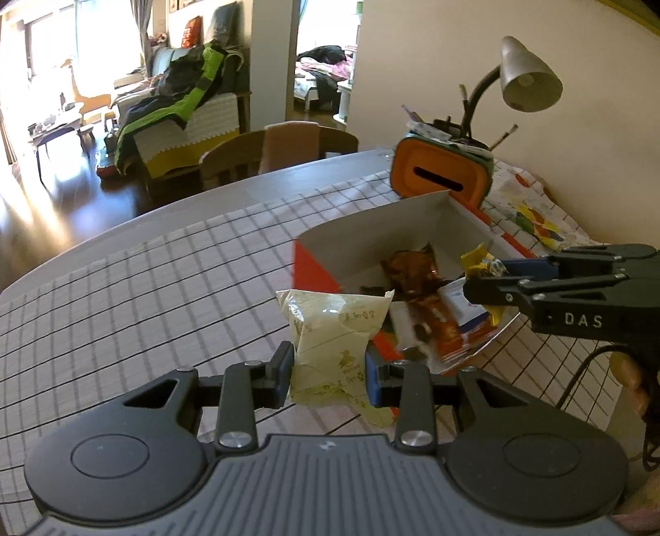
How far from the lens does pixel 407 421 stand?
0.066 m

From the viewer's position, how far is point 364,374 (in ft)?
0.428

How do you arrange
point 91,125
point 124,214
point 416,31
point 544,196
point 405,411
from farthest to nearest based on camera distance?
point 91,125, point 124,214, point 416,31, point 544,196, point 405,411

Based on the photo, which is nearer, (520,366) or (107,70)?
(520,366)

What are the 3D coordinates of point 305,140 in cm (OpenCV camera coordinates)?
(-6.1, -36.7, 79.6)

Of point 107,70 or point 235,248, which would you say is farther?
point 107,70

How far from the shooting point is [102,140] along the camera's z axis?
2651mm

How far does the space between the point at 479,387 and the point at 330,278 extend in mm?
227

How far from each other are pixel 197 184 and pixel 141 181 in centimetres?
39.6

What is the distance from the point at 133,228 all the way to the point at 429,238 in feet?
1.753

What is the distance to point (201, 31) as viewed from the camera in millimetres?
2005

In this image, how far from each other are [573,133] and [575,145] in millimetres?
34

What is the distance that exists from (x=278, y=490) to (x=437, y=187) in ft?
1.907

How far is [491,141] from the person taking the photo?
799 millimetres

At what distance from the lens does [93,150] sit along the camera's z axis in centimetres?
249.8

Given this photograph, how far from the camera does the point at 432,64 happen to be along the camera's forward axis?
821 mm

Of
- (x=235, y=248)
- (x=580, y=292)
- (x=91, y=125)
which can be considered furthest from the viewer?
(x=91, y=125)

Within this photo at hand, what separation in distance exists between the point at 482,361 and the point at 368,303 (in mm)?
306

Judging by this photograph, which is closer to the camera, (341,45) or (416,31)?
(416,31)

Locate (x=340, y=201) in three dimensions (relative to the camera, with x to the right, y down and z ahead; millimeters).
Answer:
(24, -141, 590)

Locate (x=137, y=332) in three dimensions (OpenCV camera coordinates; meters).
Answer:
(-0.252, 0.077, 0.349)

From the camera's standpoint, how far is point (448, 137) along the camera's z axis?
0.533 metres

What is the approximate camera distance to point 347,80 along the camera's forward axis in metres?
2.958
